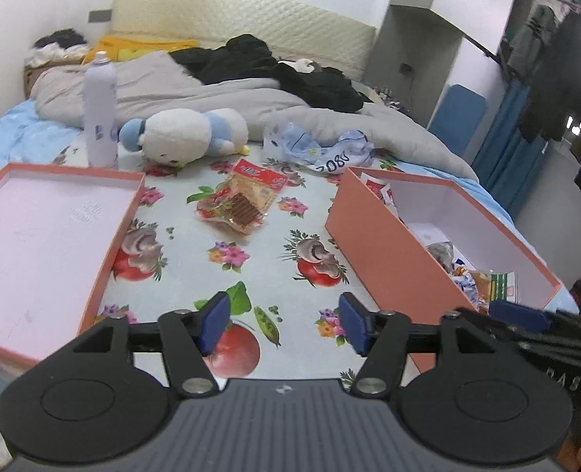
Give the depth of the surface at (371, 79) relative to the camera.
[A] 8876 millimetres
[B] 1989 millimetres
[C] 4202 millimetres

B

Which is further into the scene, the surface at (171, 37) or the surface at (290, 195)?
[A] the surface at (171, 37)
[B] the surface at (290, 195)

A

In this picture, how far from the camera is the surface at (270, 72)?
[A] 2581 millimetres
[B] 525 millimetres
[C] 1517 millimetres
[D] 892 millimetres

D

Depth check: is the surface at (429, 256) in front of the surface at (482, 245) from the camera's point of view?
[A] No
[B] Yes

B

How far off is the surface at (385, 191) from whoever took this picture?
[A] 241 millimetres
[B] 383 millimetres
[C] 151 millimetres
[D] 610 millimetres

B

